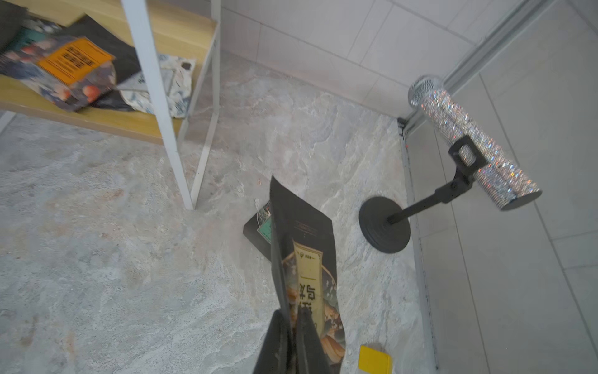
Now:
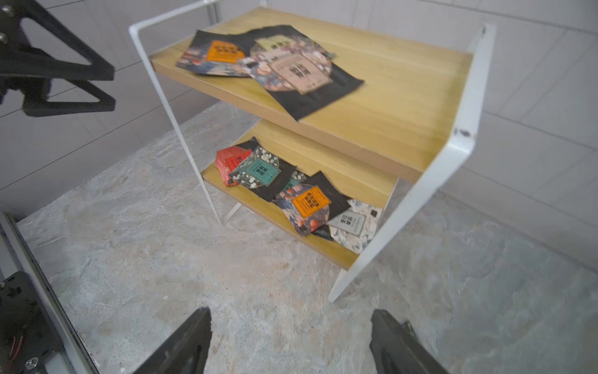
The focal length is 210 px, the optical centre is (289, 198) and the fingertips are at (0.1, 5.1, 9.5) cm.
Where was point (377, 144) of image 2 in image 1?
out of view
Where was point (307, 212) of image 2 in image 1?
[72, 75]
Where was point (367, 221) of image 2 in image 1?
[178, 75]
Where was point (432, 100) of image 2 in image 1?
out of view
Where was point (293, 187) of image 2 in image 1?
[37, 43]
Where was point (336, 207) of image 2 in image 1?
[127, 64]
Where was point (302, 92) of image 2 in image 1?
out of view
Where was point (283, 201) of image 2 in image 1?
[17, 66]
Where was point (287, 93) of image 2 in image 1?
out of view
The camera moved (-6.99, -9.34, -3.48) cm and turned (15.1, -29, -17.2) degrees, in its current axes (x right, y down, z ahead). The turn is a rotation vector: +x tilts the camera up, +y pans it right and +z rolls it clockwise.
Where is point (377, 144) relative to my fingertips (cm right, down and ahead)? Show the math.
In image 1: out of view, so can't triangulate
Depth by eye ≈ 14.1 cm
Right of the camera ≈ 6.0 cm
Down from the camera ≈ -3.4 cm
From the fingertips = (right, down, depth) - fingertips = (6.0, -3.4, 14.1) - (0.1, 5.1, 9.5) = (5.9, -8.5, 4.6) cm
Between the fingers? no
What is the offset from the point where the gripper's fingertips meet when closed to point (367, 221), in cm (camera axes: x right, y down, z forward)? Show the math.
In image 1: (178, 75)
Lens distortion: small, but non-square pixels can throw off triangulation
Depth by eye ≈ 30.4 cm
Right of the camera = (x - centre x) * depth / focal length = (367 - 289) * 30.4 / 210 = 11.3 cm
Down from the camera = (y - centre y) * depth / focal length = (221 - 198) * 30.4 / 210 = 3.3 cm
From the fingertips = (right, down, depth) - fingertips = (11.3, 3.3, 30.4) - (0.1, 5.1, 9.5) = (11.2, -1.8, 20.9) cm
Between the fingers? no
